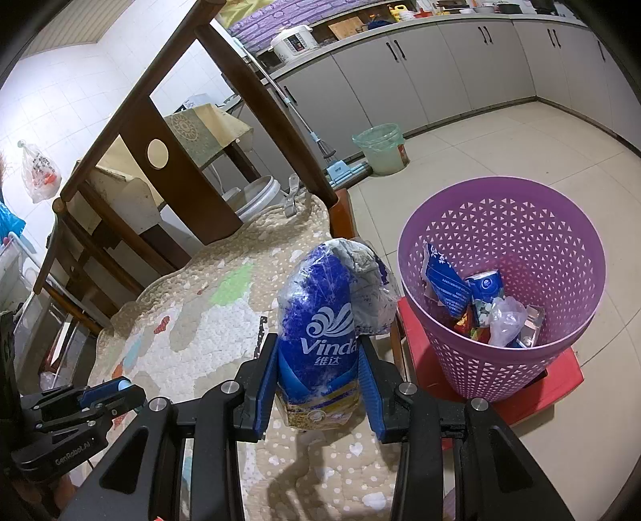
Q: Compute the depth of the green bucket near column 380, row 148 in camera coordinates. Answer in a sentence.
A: The camera is 1.046 metres from the green bucket near column 380, row 148.
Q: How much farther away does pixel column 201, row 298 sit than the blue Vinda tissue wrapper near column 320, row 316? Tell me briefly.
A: Something like 0.258 metres.
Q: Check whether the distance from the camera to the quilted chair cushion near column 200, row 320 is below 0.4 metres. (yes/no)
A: yes
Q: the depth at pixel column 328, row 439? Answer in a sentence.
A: It's roughly 0.125 metres from the lens.
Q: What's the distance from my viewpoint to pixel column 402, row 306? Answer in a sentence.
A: The depth is 0.459 metres.
